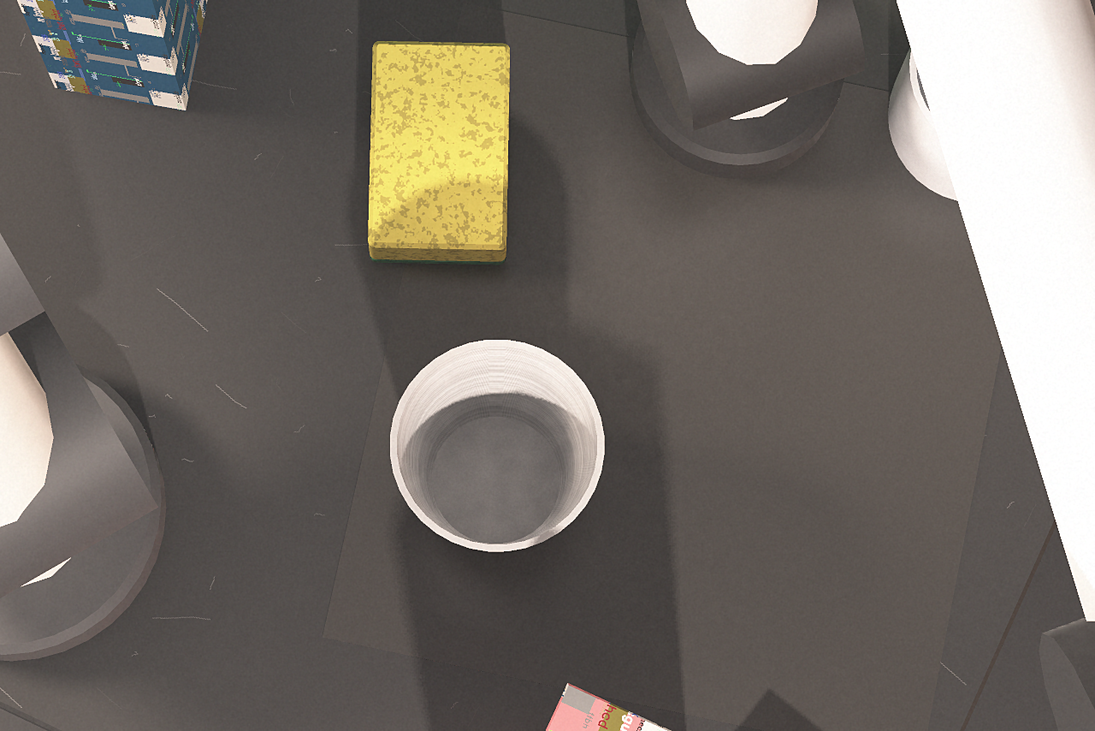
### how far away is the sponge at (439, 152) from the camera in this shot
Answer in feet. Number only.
5.6

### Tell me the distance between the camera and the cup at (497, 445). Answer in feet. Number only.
5.6

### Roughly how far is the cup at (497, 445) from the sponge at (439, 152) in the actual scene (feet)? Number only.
0.4

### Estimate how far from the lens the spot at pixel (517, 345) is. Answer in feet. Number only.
5.3

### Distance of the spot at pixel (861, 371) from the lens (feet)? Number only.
5.6

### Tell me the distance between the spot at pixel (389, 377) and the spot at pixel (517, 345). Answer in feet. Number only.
0.4

